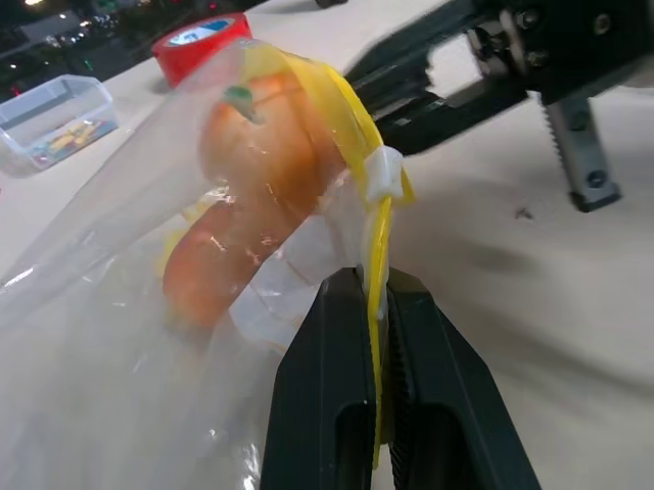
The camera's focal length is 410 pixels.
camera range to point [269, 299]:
146 mm
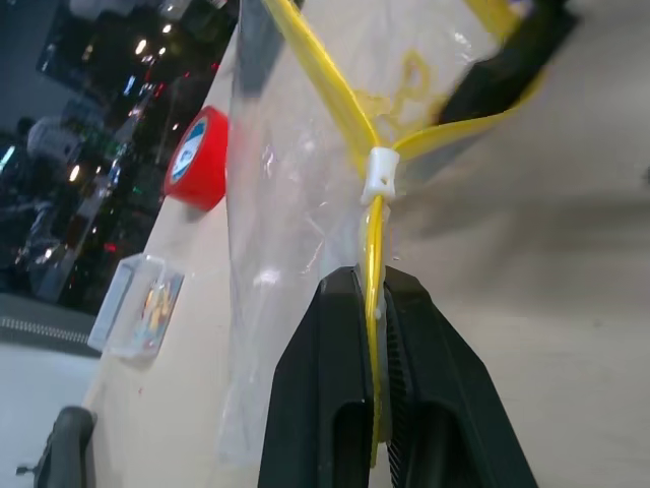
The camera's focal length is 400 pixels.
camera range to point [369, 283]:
79 mm
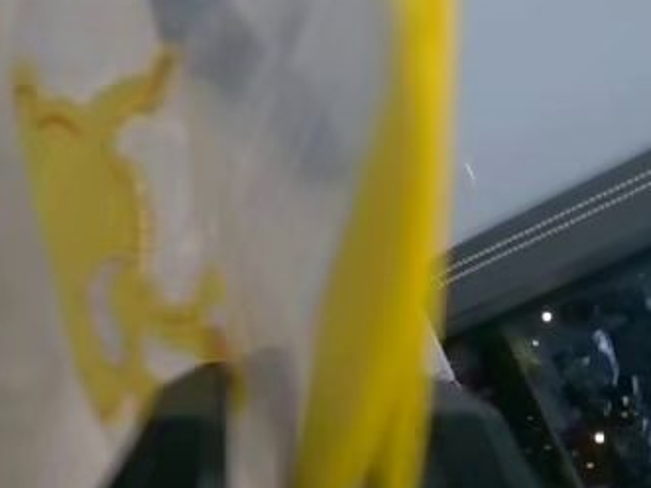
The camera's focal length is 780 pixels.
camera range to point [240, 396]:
88 mm
